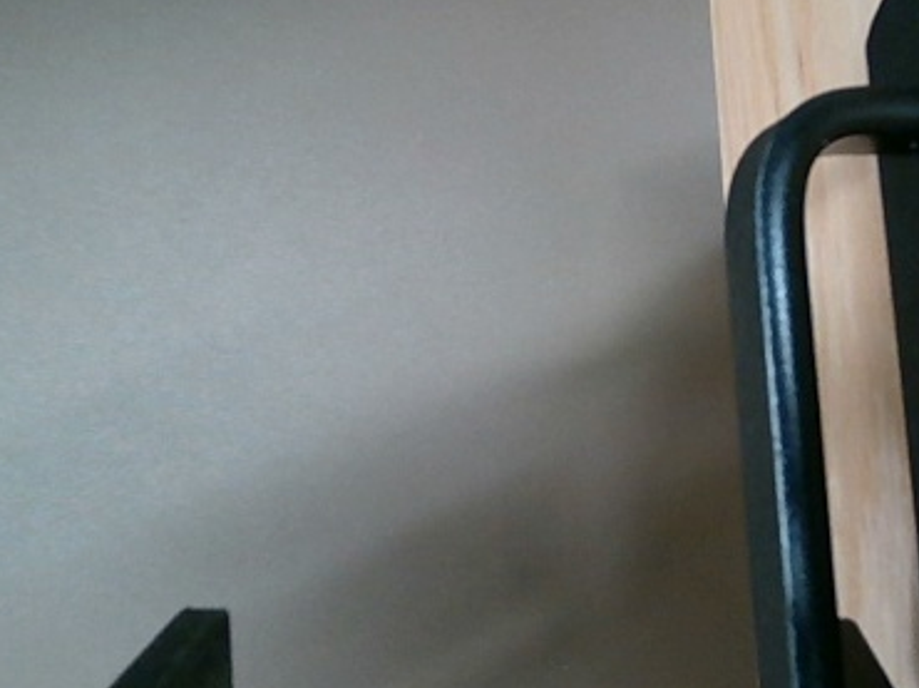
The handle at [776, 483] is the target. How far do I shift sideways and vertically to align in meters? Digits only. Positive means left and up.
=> (-0.036, 0.033)
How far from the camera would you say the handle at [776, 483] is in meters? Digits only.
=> 0.118
